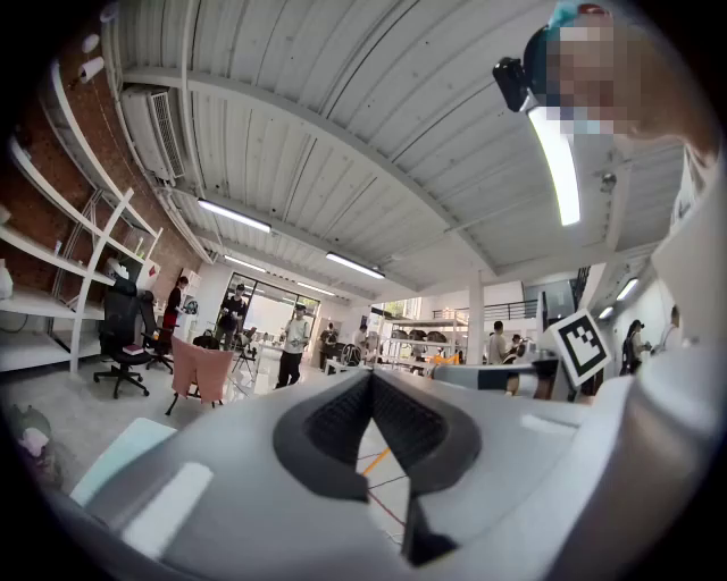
| the point at column 478, row 219 vs the point at column 308, row 254 farther | point at column 308, row 254 |
| the point at column 224, row 288 camera range (m) | 4.45 |
| the point at column 341, row 257 depth from viewpoint (m) | 2.85 |
| camera range to the point at column 289, row 219 (m) | 2.61 |
| Euclidean the point at column 289, row 219–the point at column 478, row 219 (m) | 2.72 |
| estimated 3D distance, the point at column 267, row 379 to the point at column 224, row 288 (m) | 3.31 |
| Distance (the point at column 341, row 257, the point at column 410, row 222) (m) | 1.25 |
